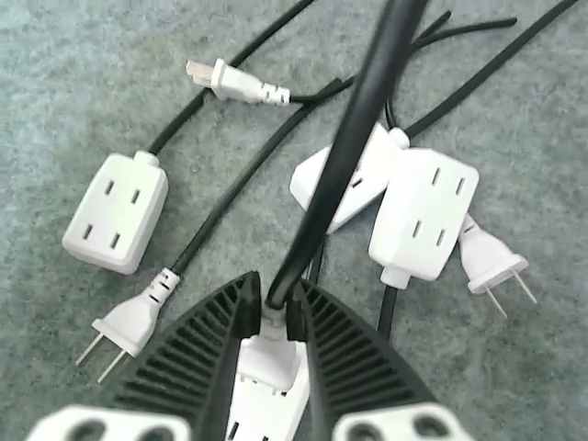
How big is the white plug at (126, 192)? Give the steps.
Physical size ≈ 5.8 cm
Edge pixels: (94, 264), (145, 152)
Size in the image = sqrt((145 - 94)^2 + (264 - 152)^2) = 123 px
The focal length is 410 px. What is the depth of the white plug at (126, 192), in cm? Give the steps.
Distance from the camera = focal length * physical size / size in the image = 410 * 5.8 / 123 = 19.3 cm
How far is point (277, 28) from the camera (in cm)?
23.3
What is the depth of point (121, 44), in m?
0.239
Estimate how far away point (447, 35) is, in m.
0.222
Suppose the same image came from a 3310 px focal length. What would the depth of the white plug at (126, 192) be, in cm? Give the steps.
Distance from the camera = focal length * physical size / size in the image = 3310 * 5.8 / 123 = 156.1 cm
